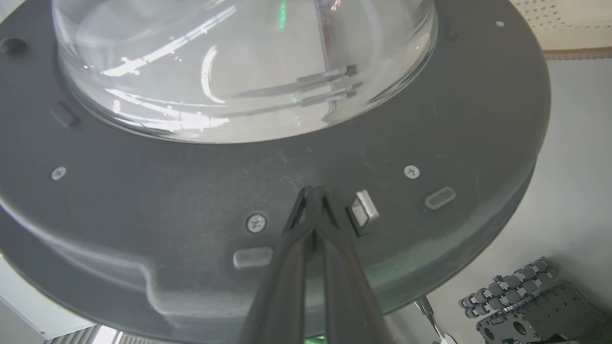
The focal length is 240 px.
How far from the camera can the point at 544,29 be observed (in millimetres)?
252
